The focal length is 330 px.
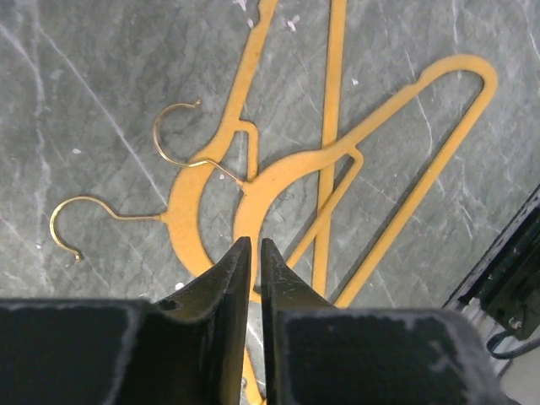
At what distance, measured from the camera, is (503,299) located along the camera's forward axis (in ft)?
1.084

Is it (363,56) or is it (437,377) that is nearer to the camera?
(437,377)

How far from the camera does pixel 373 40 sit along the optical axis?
26.8 centimetres

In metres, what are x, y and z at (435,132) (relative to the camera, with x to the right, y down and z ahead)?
(0.149, -0.064, 0.293)

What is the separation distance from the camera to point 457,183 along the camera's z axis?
0.306 meters

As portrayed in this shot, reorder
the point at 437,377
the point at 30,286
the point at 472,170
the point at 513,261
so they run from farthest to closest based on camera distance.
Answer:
the point at 513,261 → the point at 472,170 → the point at 30,286 → the point at 437,377

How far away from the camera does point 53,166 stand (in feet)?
0.794

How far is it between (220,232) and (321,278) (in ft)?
0.323

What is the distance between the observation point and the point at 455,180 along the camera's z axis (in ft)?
1.000

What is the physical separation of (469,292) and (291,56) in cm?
28.5

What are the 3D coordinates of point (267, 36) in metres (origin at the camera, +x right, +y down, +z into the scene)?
(-0.001, -0.129, 0.253)

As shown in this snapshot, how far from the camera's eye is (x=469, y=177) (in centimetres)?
30.7

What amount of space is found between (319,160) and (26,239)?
235 mm

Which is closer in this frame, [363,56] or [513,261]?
[363,56]

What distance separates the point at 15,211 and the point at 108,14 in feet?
0.519

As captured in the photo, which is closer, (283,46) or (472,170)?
(283,46)

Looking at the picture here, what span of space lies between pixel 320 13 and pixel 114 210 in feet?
0.729

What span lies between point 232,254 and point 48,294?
0.701 feet

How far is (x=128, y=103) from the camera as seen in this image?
0.244m

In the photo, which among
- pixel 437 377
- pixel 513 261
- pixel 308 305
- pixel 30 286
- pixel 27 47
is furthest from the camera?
pixel 513 261

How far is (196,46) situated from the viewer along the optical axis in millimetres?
245

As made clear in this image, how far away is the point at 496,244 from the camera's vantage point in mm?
326

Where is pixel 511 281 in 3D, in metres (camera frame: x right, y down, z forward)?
(0.244, 0.077, 0.329)
